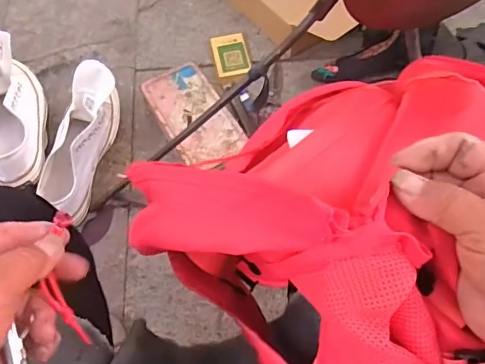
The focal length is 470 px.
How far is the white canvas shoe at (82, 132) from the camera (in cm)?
80.3
